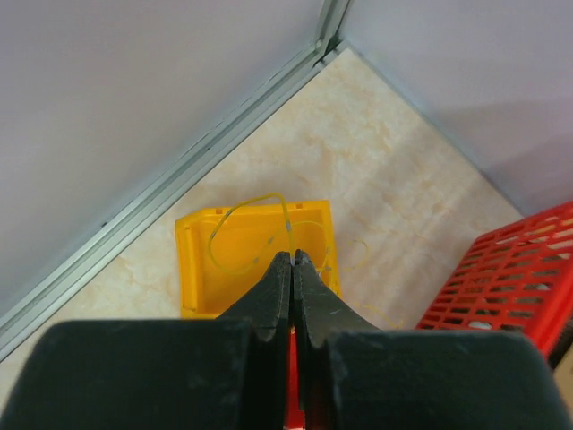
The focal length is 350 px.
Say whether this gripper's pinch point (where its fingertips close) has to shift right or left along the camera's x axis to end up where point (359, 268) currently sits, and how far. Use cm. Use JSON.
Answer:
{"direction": "right", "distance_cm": 9.0}

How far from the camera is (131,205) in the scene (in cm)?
45.6

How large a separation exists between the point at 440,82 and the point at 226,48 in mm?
290

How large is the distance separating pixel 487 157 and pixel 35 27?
1.755 feet

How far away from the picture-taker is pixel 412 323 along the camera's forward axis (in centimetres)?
46.5

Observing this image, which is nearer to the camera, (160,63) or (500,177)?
(160,63)

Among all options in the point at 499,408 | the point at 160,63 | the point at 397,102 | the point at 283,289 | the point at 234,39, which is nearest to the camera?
the point at 499,408

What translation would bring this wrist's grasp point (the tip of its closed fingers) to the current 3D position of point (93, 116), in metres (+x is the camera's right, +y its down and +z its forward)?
(-0.163, -0.101, 0.134)

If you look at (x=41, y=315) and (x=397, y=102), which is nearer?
(x=41, y=315)

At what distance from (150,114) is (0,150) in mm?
138

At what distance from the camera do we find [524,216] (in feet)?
1.707

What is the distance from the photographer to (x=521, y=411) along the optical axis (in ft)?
0.095

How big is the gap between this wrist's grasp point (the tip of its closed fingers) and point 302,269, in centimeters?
2.9

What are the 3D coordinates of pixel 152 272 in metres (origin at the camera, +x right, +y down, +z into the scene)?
(-0.171, 0.071, 0.431)

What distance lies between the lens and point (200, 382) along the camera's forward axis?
0.031m

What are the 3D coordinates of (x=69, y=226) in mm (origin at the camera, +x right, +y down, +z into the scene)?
(-253, 12, 395)

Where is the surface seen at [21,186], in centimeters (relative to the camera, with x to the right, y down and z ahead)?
(-21.9, -2.3, 28.1)

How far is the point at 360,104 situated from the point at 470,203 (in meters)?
0.217

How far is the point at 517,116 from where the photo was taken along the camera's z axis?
0.426 metres

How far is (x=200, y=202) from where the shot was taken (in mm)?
454

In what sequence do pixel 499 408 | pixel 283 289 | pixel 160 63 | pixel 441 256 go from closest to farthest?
pixel 499 408
pixel 283 289
pixel 160 63
pixel 441 256

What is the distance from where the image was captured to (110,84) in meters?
0.270

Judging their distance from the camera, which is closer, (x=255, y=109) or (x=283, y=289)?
(x=283, y=289)

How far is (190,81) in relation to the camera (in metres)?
0.356

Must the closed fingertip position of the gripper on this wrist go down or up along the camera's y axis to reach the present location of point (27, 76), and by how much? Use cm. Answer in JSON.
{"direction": "up", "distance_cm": 10.3}

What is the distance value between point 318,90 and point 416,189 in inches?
7.94

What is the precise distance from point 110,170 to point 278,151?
21.1cm
